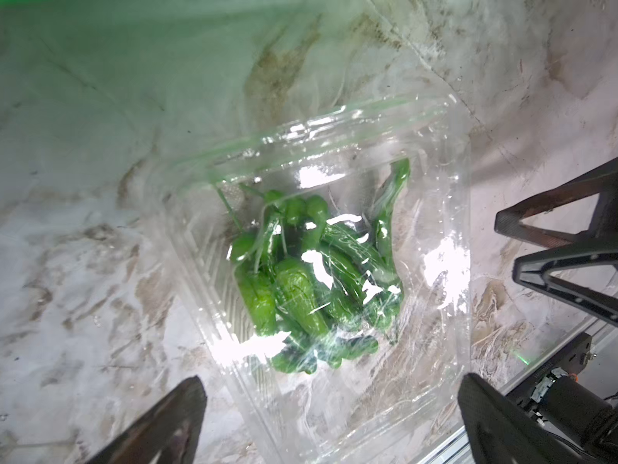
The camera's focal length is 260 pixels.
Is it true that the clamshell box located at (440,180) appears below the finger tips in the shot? no
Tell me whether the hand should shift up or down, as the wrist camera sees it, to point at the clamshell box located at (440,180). up
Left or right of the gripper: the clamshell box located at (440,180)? right
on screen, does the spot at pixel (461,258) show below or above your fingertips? above
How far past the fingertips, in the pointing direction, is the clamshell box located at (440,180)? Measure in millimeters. 134 mm
